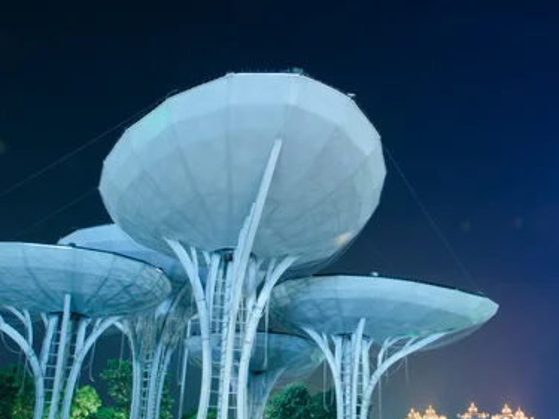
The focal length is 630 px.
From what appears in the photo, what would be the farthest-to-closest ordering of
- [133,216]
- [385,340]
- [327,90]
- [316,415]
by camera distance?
[316,415] > [385,340] > [133,216] > [327,90]

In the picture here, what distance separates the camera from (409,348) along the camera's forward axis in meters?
47.7

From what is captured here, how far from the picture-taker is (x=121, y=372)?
2549 inches

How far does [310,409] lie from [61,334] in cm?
2986

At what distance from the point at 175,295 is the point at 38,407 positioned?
15.8 metres

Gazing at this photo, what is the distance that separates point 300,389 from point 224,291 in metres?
34.3

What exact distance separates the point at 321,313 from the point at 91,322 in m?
17.0

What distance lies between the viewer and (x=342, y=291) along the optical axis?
4032 cm

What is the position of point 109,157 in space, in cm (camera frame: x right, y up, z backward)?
(-752, 231, -2896)

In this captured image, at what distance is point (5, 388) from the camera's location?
4705 centimetres

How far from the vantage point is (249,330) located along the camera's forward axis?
105 ft

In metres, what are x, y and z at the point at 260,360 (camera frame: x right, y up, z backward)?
(-1.71, -13.61, -57.21)

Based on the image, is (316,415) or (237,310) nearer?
(237,310)

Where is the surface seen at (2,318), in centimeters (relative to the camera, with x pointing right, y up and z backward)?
(-1888, -748, -4480)

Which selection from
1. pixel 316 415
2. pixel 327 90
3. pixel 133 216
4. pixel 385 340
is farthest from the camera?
pixel 316 415

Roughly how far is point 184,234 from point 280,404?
38199 millimetres

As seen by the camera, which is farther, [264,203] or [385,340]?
[385,340]

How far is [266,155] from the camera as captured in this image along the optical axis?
86.7ft

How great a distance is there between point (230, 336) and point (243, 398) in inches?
118

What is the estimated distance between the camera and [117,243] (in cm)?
5437

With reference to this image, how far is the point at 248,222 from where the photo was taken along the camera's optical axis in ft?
96.2

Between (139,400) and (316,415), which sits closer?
(139,400)

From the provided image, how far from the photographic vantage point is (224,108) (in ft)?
80.6
